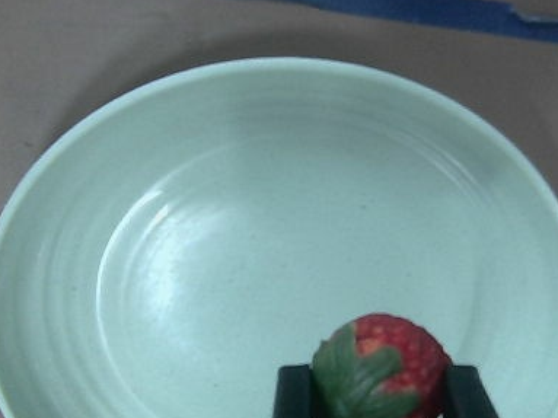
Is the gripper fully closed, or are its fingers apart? Fingers apart, around the strawberry
Length of the straight line joining the plate @ (217, 213) and the spot at pixel (142, 191) (millimetres)? Reply in plain English. Roughly 24 millimeters.
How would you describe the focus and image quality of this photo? The photo is a little soft and grainy, with muted colours.
How far is the plate @ (217, 213) from where the picture was taken (millimetres)? Reply in plain English. That's 221 millimeters.
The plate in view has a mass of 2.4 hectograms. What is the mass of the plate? 2.4 hectograms
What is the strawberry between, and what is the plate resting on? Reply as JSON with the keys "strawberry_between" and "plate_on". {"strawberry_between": "the dark gripper fingers", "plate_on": "a brownish-grey surface"}
